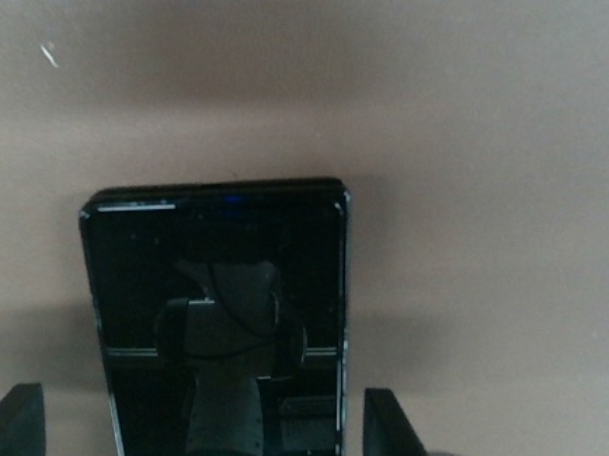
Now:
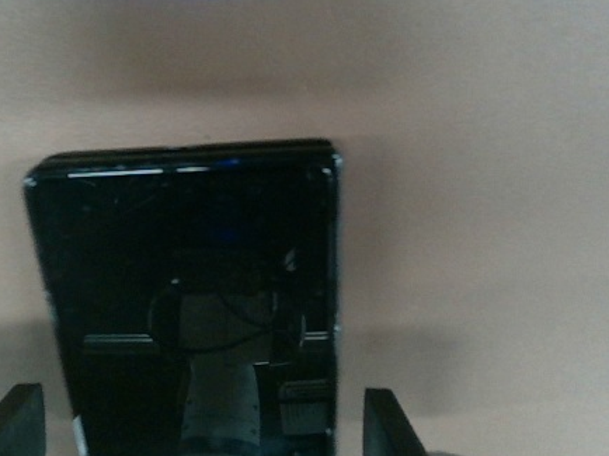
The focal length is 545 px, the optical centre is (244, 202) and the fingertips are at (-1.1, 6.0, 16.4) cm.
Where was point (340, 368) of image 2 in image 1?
[345, 373]
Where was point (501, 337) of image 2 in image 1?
[493, 320]
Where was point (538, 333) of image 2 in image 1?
[528, 316]
